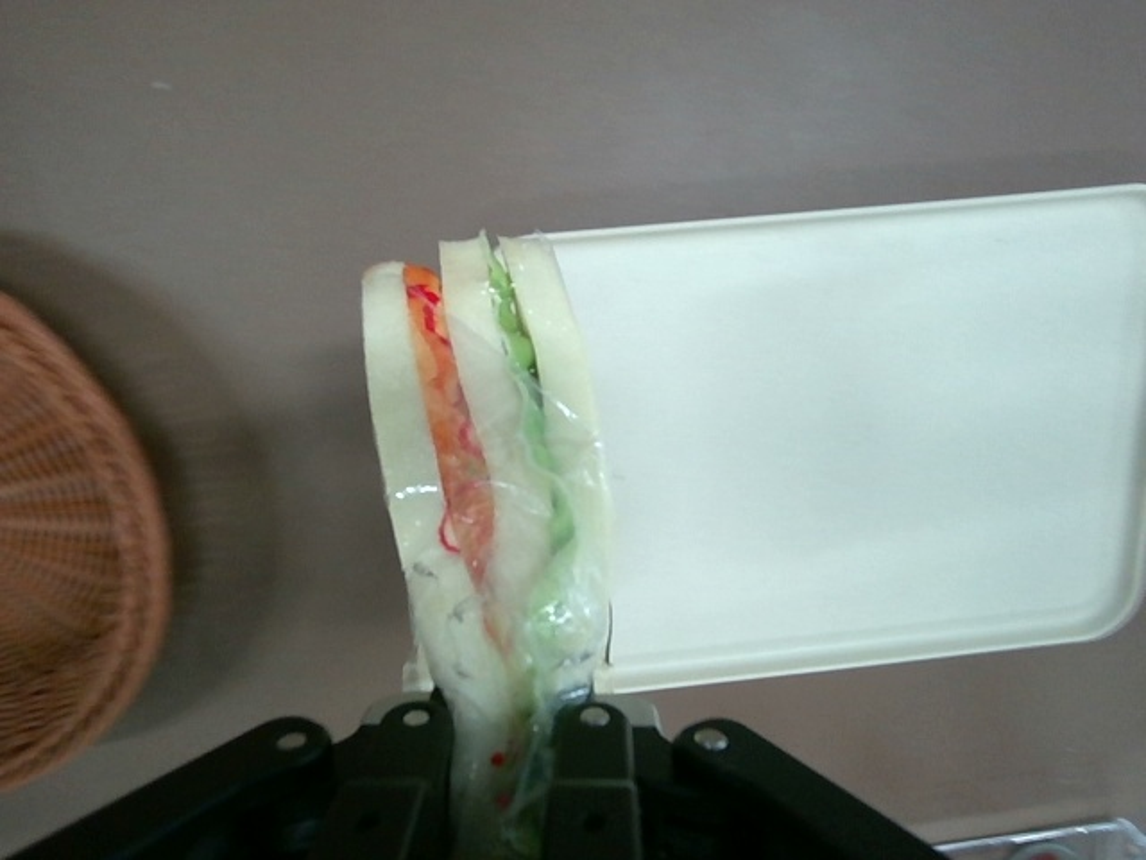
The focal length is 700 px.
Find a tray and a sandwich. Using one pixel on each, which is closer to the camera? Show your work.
Tray: at (860, 432), depth ≈ 39.3 cm
Sandwich: at (486, 540), depth ≈ 12.5 cm
Comparison: 12.5 < 39.3
Closer: sandwich
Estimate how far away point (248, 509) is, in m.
0.387
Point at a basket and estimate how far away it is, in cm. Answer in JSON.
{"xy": [72, 558], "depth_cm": 37.3}
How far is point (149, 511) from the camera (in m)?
0.326
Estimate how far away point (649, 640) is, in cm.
41.8
